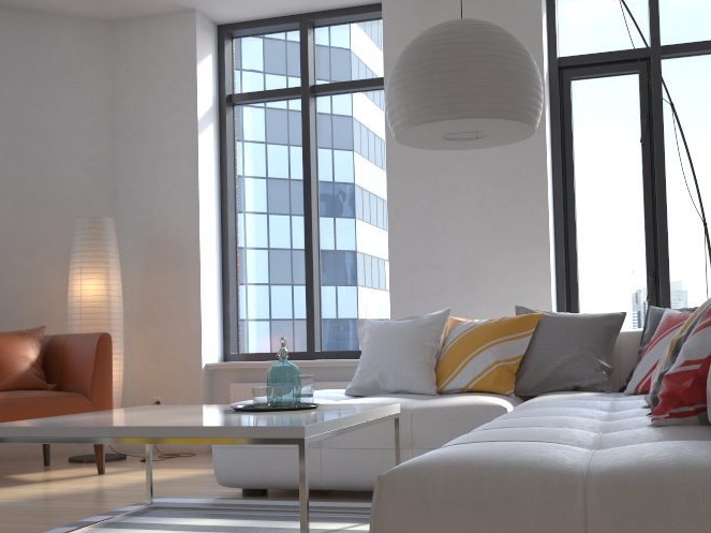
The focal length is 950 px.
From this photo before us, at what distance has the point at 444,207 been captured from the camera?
5.92m

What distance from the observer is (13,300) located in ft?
20.4

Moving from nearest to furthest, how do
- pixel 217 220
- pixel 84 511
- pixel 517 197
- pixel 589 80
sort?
pixel 84 511 < pixel 517 197 < pixel 589 80 < pixel 217 220

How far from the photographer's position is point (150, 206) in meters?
6.51

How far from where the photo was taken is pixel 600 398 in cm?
394

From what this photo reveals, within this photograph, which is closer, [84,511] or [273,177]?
[84,511]

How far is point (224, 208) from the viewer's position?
22.1 ft

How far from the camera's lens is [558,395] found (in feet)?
13.4

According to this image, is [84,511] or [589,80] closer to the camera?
[84,511]

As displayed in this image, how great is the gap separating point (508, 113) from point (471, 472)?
1900 mm

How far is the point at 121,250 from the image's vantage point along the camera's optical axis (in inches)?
258

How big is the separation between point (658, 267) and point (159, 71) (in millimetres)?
3550

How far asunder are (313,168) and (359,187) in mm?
345

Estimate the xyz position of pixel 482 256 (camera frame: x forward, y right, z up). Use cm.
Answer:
(583, 77, 6)

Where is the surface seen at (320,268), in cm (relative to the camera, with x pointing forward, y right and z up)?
(662, -25, -2)

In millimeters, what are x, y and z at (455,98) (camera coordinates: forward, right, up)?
(3392, 352, 593)

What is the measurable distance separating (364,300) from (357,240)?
0.42m

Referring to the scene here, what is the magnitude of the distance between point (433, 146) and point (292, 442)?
1643 mm

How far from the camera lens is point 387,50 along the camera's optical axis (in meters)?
6.11

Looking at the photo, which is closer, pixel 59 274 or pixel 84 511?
pixel 84 511

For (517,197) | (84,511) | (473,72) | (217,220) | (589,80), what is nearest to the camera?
(473,72)

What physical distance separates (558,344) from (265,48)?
343 cm

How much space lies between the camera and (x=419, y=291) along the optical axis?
5922 mm
